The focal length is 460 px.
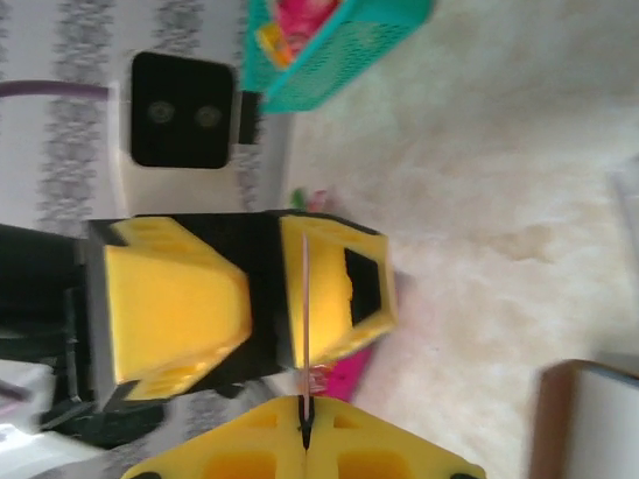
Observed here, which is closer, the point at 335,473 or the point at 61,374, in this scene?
the point at 335,473

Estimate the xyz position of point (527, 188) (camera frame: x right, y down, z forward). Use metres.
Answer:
(0.150, -0.037, 0.334)

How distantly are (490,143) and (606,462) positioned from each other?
0.765ft

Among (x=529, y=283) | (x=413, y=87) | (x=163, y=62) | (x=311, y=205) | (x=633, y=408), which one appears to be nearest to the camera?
(x=163, y=62)

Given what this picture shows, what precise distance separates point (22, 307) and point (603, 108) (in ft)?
1.12

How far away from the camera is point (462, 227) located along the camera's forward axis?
15.34 inches

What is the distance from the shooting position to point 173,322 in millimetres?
107

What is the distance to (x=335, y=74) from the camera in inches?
21.95

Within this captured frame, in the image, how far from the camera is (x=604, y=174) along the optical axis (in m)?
0.28

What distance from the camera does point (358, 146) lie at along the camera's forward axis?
56.9cm

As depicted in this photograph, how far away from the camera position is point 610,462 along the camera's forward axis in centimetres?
25.9

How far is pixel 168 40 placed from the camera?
2.440ft

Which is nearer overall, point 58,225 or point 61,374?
point 61,374

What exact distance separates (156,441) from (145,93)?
0.78 metres

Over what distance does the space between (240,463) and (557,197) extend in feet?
0.99

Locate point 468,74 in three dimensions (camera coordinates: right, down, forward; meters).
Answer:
(0.129, -0.144, 0.404)

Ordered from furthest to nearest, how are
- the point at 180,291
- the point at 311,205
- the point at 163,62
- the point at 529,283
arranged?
the point at 311,205, the point at 529,283, the point at 163,62, the point at 180,291

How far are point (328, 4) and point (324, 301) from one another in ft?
1.65

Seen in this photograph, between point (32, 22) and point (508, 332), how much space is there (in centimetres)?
75.6

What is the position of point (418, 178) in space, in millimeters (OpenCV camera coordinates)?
(96, -59, 453)

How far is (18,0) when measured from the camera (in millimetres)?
652

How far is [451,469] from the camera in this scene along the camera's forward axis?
0.06 metres

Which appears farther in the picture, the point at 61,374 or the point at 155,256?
the point at 61,374
